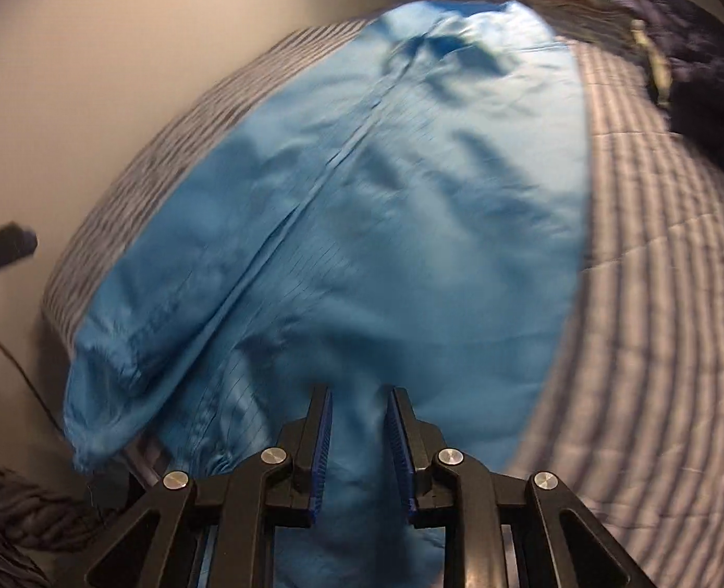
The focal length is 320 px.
Input: Which one's further back, pixel x=328, y=574 or pixel x=442, y=237?
Output: Pixel x=442, y=237
Input: Which one's further back, pixel x=613, y=201 or pixel x=421, y=68?
Output: Pixel x=421, y=68
Input: Which one's further back, pixel x=559, y=193 or pixel x=399, y=511?
Output: Pixel x=559, y=193
Input: Compute the depth of pixel x=294, y=272 in camera coordinates.
Output: 18.1 cm
